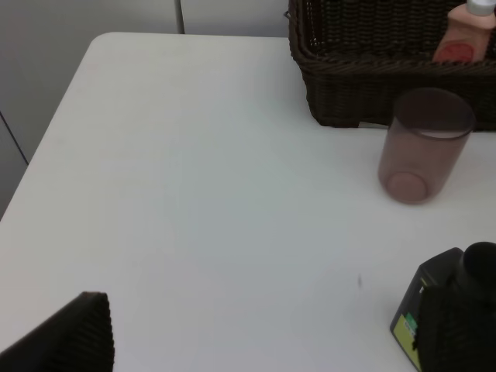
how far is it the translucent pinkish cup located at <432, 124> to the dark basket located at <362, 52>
Roughly 24.0 cm in a straight line.
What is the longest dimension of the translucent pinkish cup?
I'd put the translucent pinkish cup at 10.9 cm.
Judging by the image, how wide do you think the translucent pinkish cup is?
That'd be about 6.3 cm.
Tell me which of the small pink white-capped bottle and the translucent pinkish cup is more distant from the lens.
The small pink white-capped bottle, by depth.
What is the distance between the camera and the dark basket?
Its depth is about 60.8 cm.
